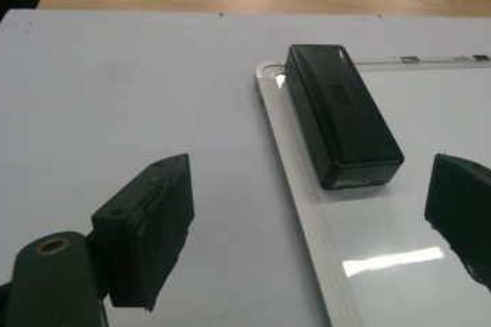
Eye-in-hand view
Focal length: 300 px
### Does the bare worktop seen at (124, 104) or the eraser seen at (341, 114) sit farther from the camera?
bare worktop

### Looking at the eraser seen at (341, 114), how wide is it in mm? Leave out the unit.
54

